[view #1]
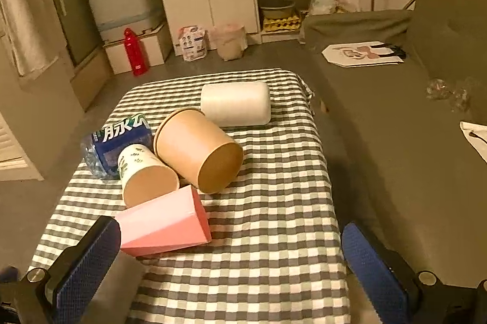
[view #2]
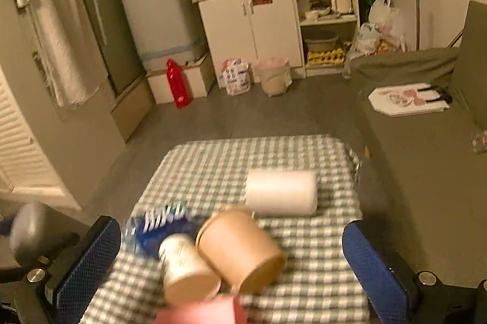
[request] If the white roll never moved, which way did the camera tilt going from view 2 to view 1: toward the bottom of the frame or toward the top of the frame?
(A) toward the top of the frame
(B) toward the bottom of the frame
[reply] (B) toward the bottom of the frame
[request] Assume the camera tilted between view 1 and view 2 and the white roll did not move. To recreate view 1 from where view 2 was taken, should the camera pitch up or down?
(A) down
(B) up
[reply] (A) down
